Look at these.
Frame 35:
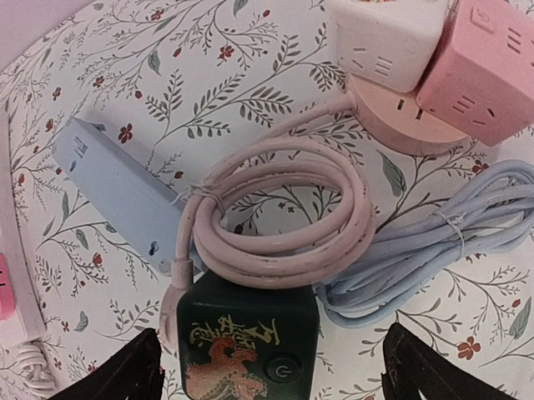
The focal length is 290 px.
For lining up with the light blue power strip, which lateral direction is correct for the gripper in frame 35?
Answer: left
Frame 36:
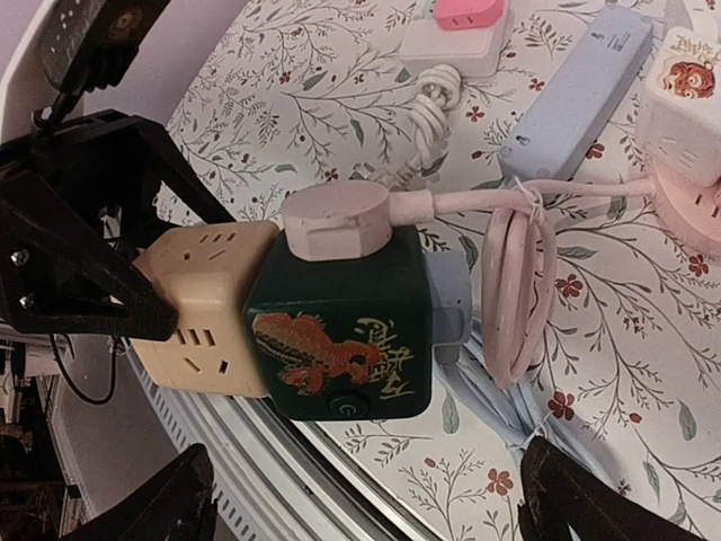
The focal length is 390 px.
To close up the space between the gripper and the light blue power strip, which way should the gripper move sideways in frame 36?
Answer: right
